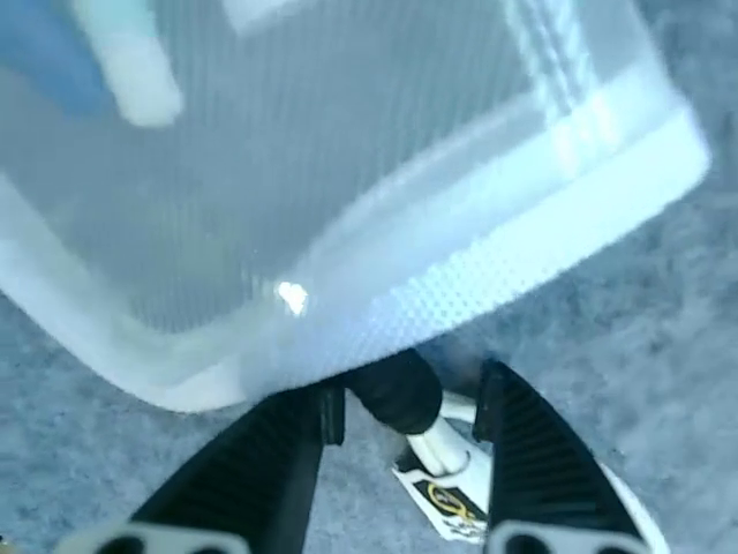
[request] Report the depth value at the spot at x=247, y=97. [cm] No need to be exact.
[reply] 11 centimetres
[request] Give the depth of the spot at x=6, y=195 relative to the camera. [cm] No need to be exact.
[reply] 12 centimetres
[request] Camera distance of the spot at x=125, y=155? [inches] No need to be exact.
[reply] 5 inches
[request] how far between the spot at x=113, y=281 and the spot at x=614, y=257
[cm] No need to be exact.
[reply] 12 centimetres
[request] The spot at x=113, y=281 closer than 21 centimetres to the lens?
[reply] Yes
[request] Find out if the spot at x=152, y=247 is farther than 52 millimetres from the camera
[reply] Yes
